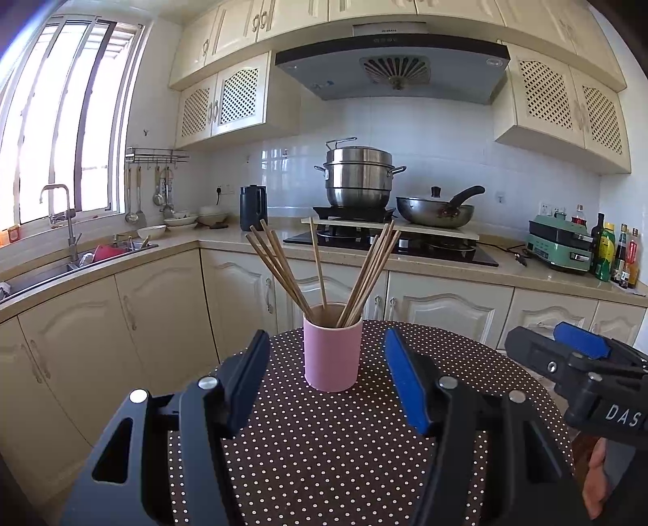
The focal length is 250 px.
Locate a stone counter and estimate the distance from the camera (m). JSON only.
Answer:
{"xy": [445, 266], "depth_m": 0.654}

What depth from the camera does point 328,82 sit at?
94.2 cm

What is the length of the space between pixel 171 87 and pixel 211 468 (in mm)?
1888

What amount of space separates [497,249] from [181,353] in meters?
1.508

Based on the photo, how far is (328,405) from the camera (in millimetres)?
307

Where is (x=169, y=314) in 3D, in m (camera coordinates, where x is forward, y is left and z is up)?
(0.886, 0.654, -0.183)

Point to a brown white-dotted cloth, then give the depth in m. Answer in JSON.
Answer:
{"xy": [324, 445], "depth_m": 0.241}

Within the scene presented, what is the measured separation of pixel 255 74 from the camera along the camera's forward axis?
0.948 meters

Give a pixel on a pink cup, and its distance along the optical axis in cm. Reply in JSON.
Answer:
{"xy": [332, 354], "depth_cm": 30.9}

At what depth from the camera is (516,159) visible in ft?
2.911

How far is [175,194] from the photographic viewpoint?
1.367 m

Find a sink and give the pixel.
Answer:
(60,266)

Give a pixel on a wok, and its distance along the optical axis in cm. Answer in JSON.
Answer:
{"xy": [438, 211], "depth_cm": 76.5}

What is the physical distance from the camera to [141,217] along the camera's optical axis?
1151mm

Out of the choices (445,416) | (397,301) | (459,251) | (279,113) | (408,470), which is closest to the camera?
(445,416)

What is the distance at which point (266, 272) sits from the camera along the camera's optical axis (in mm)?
908

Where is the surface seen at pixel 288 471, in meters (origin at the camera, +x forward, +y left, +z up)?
(0.201, 0.040, -0.216)

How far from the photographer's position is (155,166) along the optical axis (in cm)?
116.9

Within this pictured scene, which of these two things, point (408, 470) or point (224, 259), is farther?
point (224, 259)

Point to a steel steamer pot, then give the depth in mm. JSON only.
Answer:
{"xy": [359, 182], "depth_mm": 888}

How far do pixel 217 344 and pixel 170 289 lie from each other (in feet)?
1.415

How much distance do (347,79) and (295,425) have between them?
1.274 metres
